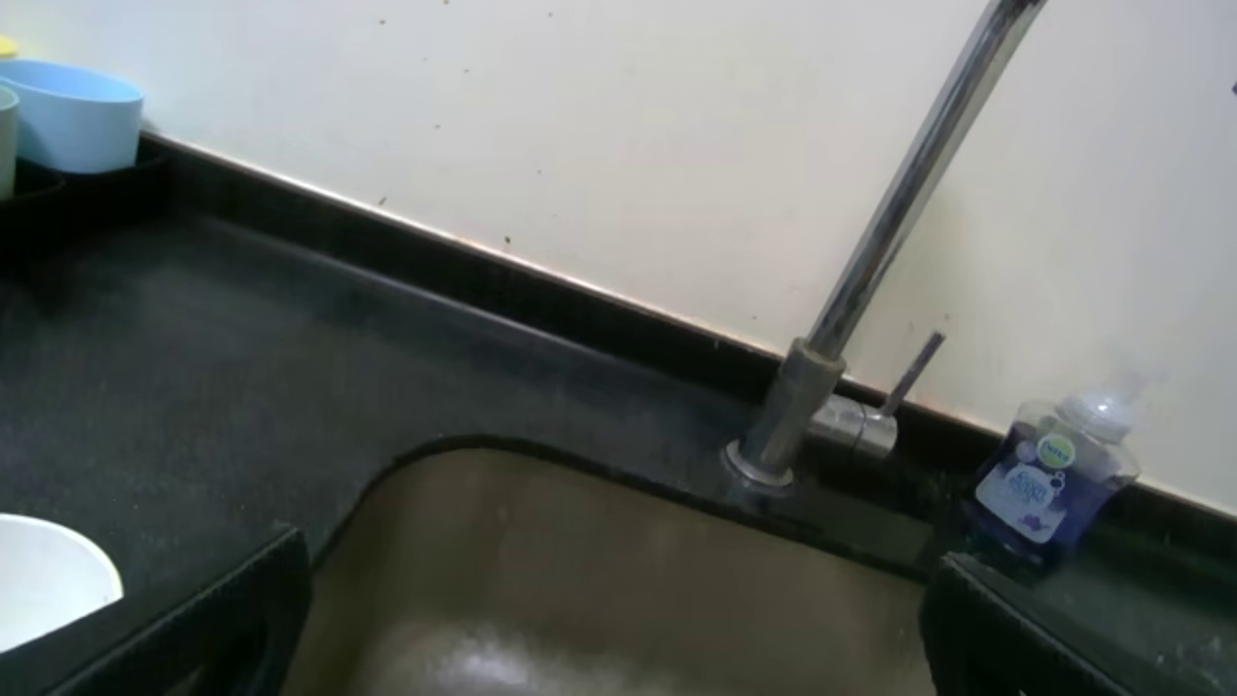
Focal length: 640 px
> How long is the blue soap bottle seen at <1058, 466>, measured along its longest visible side?
Roughly 14.7 centimetres.
